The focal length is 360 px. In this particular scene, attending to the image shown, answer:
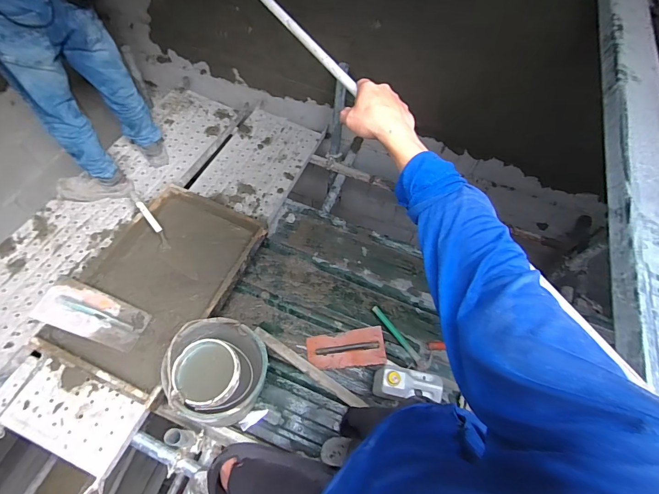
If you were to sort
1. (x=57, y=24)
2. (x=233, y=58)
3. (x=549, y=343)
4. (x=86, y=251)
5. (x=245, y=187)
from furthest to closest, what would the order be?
(x=233, y=58), (x=245, y=187), (x=86, y=251), (x=57, y=24), (x=549, y=343)

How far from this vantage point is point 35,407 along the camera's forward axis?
4.032ft

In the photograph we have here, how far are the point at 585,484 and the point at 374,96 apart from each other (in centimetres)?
46.0

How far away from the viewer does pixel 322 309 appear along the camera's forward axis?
1596 mm

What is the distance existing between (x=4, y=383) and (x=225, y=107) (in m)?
1.559

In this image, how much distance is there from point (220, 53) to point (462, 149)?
1.461m

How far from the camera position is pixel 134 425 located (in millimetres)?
1225

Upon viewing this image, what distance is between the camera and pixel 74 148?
54.65 inches

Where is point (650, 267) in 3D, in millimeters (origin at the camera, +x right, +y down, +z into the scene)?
(454, 29, 510)

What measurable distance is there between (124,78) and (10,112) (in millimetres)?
839

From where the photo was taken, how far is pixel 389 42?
5.366 feet

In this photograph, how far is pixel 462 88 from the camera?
1.748 metres

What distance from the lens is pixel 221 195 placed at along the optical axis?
1718 mm

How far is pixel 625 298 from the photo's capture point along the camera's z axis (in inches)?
19.74

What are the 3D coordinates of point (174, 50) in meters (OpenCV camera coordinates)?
(-0.916, -1.165, 2.138)

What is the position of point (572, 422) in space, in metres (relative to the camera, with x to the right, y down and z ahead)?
(0.155, 0.111, 0.230)

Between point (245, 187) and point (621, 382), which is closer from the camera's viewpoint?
point (621, 382)

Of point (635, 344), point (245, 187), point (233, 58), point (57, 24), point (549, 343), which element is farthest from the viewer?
point (233, 58)

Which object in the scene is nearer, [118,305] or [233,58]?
[118,305]

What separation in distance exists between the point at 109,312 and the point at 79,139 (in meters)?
0.663

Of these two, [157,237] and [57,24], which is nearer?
[57,24]

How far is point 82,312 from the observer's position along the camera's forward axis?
1.258 m

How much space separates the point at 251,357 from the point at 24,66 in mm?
1175
